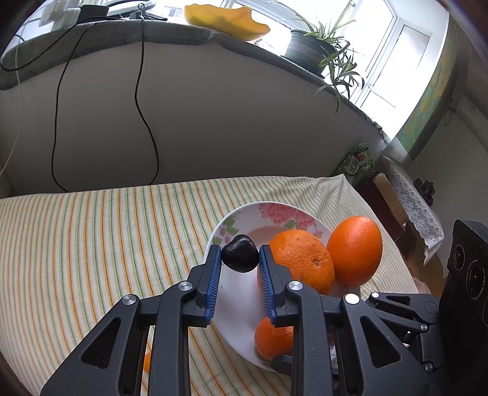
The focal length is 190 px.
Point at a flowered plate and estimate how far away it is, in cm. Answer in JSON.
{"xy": [240, 219], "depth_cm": 18.3}
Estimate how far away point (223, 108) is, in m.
0.350
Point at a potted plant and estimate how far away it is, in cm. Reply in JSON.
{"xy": [307, 48], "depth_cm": 34.6}
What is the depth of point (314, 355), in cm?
4.0
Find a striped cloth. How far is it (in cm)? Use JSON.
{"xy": [91, 231], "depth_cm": 13.8}
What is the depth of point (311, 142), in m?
0.564
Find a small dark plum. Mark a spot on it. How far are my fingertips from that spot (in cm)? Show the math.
Where the fingertips would meet: pixel (239, 251), depth ≈ 13.1 cm
Small dark plum: pixel (239, 257), depth ≈ 11.5 cm
Forward = object depth - fingertip depth = 11.5 - 13.1 = -1.6 cm
Right of the fingertips ≈ 0.0 cm
Down from the fingertips ≈ 0.0 cm
Straight-line distance = √(forward² + right² + down²) = √((-1.6)² + 0.0² + 0.0²) = 1.6 cm
